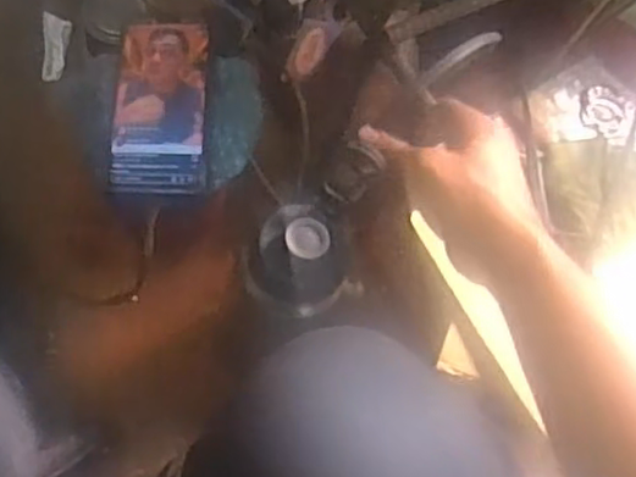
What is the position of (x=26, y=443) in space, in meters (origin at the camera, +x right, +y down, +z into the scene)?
(-0.223, 0.155, 0.582)

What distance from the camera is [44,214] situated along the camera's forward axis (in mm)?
770

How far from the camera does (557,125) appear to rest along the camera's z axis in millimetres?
725

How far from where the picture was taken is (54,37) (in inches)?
32.63

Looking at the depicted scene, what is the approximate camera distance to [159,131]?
1.944ft

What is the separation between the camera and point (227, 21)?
2.239ft

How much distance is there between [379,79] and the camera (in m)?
0.554

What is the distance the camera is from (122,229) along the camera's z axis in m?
0.793

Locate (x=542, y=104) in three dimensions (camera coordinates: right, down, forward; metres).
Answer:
(0.181, -0.117, 0.716)

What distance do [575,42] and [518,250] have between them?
0.350 meters

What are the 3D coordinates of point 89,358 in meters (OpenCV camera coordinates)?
(-0.219, 0.113, 0.732)

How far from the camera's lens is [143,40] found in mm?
618

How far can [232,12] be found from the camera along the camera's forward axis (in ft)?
2.234
